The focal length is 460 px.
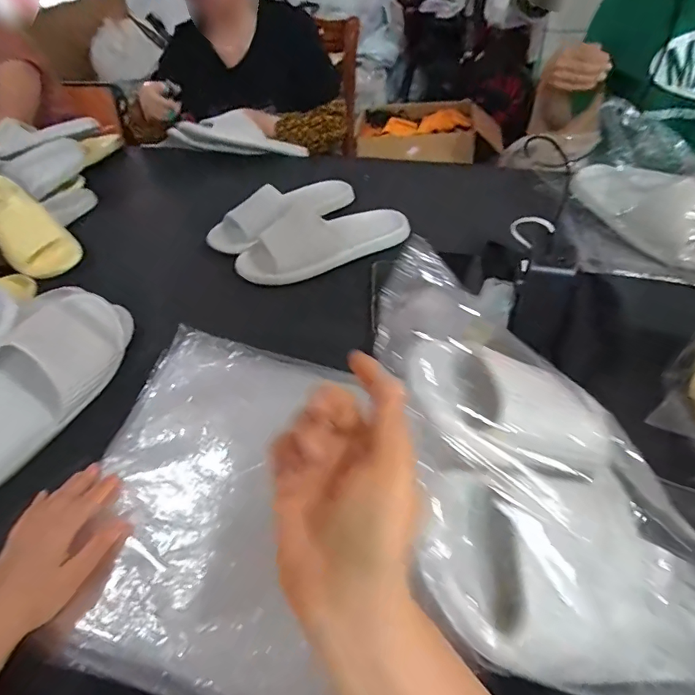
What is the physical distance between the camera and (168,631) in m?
0.367

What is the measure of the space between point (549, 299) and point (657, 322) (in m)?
0.128

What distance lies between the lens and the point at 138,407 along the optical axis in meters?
0.533

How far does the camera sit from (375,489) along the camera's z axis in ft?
0.686

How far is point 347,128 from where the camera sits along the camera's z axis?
1.327 meters

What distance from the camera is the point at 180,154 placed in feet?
3.325

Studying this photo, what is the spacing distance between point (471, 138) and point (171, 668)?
7.559 feet

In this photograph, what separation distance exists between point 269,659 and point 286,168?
1032 millimetres

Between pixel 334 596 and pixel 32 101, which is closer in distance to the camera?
pixel 334 596

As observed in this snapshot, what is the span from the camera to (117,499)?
18.12 inches

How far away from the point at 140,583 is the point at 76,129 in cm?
100.7

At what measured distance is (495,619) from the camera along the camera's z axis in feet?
0.786

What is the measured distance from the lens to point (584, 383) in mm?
503

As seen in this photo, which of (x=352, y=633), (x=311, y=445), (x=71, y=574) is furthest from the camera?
(x=71, y=574)

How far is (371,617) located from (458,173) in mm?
906

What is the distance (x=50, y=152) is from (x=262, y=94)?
578 millimetres

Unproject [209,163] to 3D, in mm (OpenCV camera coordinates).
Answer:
(-318, -424, 1047)

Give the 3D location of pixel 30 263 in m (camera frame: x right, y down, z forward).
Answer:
(-0.557, -0.148, 0.799)

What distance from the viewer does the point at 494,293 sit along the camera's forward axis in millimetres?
565

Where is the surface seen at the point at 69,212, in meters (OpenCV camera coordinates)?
(-0.584, -0.284, 0.956)

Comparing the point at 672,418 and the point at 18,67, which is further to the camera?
the point at 18,67

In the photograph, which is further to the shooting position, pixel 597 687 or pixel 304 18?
pixel 304 18

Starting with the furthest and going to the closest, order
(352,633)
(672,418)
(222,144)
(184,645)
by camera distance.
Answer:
(222,144) → (672,418) → (184,645) → (352,633)
